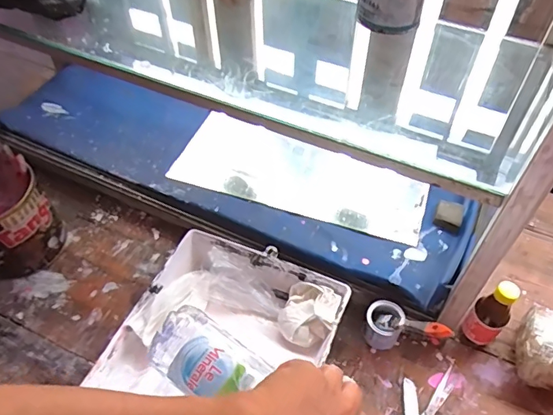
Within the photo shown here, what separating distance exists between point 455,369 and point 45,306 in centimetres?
67.2

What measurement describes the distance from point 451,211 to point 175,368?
0.626 m

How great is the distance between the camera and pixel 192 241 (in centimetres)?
78.1

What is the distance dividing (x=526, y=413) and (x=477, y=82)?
0.568 meters

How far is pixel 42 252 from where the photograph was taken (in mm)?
802

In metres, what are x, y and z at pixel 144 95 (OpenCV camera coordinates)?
(-0.295, -0.250, 1.042)

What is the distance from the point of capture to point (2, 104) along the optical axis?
3.398 feet

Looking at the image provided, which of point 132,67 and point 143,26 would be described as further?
point 143,26

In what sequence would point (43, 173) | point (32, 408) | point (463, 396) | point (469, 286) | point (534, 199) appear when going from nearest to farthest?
point (32, 408) → point (534, 199) → point (469, 286) → point (463, 396) → point (43, 173)

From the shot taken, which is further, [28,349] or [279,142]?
[279,142]

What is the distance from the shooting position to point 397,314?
69.9 cm

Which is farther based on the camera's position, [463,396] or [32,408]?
[463,396]

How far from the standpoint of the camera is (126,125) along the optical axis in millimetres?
1026

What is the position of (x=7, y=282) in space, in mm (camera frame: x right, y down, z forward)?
(-466, 130, 809)

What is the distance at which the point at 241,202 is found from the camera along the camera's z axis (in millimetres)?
848

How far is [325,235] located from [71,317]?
0.448 m

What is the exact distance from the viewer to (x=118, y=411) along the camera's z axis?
0.285 meters

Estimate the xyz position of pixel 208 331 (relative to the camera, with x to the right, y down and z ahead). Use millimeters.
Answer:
(-61, 112, 414)

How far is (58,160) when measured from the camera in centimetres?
92.6

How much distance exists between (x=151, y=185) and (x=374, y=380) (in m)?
0.528

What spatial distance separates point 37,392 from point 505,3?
0.372 metres

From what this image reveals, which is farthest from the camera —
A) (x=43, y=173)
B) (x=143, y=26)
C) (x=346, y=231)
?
(x=143, y=26)

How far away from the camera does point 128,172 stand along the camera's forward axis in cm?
91.1
